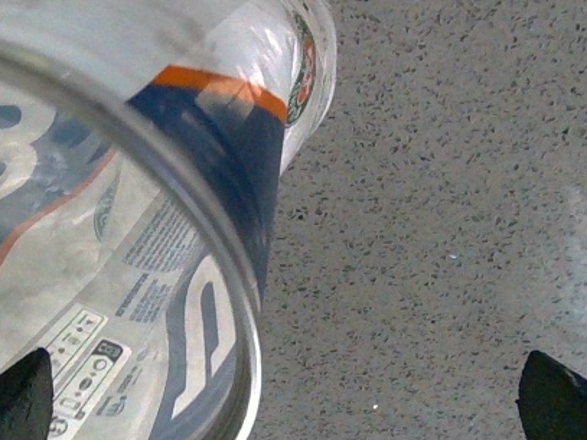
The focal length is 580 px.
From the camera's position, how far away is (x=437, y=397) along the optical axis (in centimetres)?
31.4

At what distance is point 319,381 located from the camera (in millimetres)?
317

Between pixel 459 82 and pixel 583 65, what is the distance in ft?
0.152

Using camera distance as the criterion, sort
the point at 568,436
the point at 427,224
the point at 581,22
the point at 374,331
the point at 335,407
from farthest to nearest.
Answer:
the point at 335,407 → the point at 374,331 → the point at 427,224 → the point at 581,22 → the point at 568,436

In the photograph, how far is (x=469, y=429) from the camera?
0.320m

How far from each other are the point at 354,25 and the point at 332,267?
0.112m

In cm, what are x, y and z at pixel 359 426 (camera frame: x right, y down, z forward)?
(3.8, 11.7, 32.7)

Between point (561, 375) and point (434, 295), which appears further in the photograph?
point (434, 295)

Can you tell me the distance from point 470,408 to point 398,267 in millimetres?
94

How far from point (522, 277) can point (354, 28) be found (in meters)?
0.139

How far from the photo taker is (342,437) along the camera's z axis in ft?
1.089

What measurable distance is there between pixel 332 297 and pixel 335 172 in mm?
66

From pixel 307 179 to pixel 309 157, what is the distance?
10 millimetres

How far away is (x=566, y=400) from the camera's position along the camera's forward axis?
0.091 metres

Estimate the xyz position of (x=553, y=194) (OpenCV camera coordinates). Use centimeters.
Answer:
(11.2, -1.1, 26.5)

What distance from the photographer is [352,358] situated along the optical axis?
0.309 m

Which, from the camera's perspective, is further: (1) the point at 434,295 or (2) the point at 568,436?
(1) the point at 434,295

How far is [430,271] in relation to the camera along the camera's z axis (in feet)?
0.933

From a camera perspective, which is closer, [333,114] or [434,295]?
[333,114]

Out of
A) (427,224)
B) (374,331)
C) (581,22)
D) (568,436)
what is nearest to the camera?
(568,436)

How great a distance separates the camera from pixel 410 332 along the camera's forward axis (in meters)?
0.299

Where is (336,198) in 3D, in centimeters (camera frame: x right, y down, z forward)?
(2.0, -1.0, 27.4)

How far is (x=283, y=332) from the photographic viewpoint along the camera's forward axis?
307 millimetres
